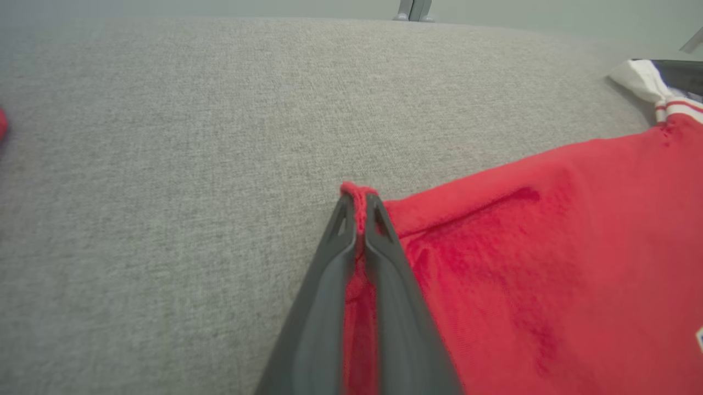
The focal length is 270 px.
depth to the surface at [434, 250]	4.3 inches
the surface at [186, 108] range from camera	5.4 inches
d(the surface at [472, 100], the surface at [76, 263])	8.3 inches
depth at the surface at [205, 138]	5.0 inches
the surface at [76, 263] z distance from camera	3.5 inches
